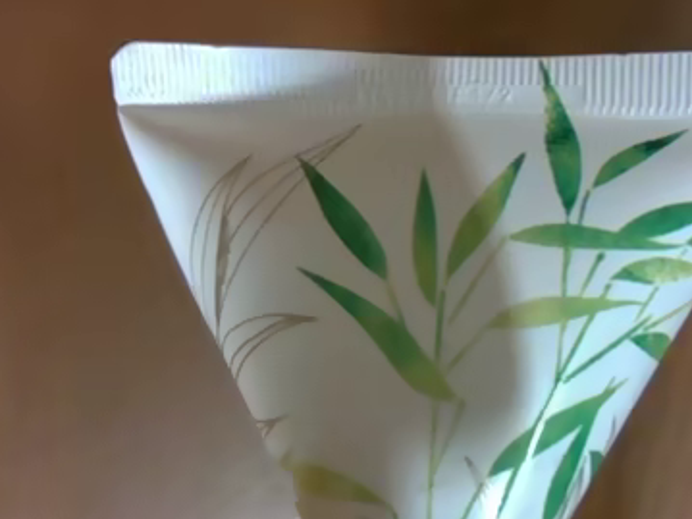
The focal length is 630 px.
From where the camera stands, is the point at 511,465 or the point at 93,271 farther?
the point at 93,271

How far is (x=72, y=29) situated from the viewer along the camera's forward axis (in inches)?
5.35

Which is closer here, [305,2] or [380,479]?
[380,479]

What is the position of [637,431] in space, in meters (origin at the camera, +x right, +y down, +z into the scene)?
(0.056, 0.033, 0.114)

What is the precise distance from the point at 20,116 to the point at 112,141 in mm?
23

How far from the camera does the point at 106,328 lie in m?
0.151

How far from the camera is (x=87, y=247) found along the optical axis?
148mm

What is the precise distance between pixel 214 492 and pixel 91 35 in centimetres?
10.4

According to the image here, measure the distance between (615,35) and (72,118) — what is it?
110 mm

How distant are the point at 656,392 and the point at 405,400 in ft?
0.248

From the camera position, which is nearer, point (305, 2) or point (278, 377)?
point (278, 377)

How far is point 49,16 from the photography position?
137 mm

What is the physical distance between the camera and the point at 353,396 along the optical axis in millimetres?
60

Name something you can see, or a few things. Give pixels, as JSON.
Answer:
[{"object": "white leaf-printed tube", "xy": [448, 301]}]

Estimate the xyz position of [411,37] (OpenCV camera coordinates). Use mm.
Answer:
(12, -40, 112)

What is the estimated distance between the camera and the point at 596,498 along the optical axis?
12.0 cm

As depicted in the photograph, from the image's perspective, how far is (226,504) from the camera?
0.152 meters

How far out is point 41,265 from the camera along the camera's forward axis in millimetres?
153
